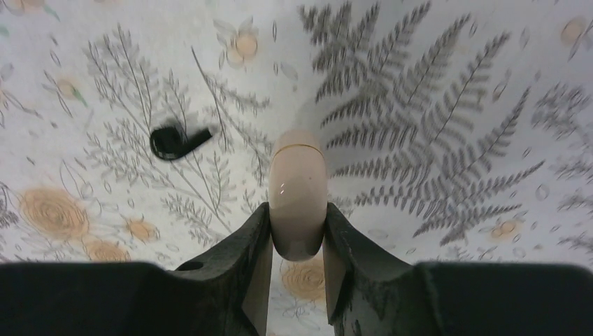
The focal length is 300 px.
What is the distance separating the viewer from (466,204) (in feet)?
0.56

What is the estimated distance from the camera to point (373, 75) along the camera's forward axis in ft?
0.46

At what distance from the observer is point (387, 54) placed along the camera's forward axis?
0.13m

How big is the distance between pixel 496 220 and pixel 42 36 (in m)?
0.25

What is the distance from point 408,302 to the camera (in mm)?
38

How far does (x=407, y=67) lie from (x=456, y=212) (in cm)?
9.1

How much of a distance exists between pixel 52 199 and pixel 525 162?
10.69 inches

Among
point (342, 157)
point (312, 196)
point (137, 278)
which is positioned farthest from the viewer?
point (342, 157)

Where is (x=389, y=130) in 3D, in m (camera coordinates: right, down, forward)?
(0.045, -0.021, 0.152)

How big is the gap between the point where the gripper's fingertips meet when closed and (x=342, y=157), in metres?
0.04

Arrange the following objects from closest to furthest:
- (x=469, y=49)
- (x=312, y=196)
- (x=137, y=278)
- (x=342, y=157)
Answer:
1. (x=137, y=278)
2. (x=312, y=196)
3. (x=469, y=49)
4. (x=342, y=157)

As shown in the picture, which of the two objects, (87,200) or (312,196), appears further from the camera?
(87,200)

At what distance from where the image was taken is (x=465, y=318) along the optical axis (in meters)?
0.03

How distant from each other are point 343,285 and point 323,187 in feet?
0.16

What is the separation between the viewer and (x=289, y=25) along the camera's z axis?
130mm

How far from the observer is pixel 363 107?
147 mm

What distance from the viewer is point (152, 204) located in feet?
0.59

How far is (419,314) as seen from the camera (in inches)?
1.37

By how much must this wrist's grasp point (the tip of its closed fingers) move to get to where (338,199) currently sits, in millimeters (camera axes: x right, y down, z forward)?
(23, -2, 25)

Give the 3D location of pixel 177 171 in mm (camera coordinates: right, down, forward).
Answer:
(-68, 0, 169)

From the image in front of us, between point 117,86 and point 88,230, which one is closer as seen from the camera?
point 117,86

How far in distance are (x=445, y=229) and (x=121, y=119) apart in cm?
19.2

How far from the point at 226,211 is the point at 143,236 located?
0.200ft

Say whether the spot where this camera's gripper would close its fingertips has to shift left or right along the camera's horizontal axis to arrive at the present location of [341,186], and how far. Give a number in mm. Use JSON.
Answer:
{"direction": "right", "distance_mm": 24}

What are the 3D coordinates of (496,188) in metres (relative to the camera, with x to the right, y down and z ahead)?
(0.109, 0.010, 0.166)

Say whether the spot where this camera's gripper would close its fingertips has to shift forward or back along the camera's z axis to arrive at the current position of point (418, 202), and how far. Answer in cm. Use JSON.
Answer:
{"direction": "forward", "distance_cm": 2.3}

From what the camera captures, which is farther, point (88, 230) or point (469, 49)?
point (88, 230)
